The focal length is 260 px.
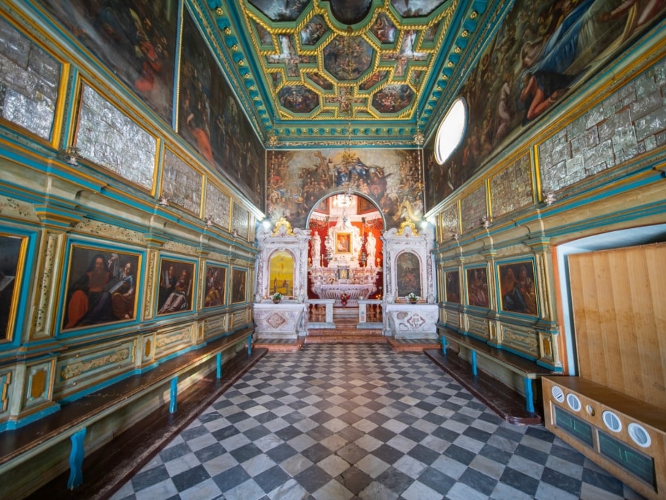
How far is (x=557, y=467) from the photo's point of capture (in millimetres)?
2860

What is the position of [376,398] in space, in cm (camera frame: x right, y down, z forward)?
(82, 274, 486)

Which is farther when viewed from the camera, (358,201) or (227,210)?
(358,201)

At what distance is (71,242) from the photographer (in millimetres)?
3205

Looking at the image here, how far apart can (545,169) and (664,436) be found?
3.70m

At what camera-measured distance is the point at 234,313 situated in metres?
8.01

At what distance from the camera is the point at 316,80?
9.01m

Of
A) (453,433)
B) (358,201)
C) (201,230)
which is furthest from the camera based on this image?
(358,201)

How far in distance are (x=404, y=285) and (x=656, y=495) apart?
7859mm

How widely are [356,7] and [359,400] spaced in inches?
352

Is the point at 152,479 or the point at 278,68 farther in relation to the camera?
the point at 278,68

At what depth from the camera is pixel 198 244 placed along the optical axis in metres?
5.91

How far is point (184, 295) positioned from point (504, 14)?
901cm

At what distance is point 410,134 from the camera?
429 inches

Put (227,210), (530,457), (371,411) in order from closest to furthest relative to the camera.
(530,457) → (371,411) → (227,210)

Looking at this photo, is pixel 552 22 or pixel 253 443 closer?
pixel 253 443

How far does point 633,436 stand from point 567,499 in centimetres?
94

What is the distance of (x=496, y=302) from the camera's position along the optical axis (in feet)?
18.9

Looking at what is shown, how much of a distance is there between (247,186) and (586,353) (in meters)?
9.28

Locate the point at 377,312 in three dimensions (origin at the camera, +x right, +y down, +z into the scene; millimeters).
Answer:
(2180, 3030, 12716)

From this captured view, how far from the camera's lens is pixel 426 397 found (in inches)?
192

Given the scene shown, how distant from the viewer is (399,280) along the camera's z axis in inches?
399

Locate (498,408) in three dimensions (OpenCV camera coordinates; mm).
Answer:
(2625, 2510, 4076)
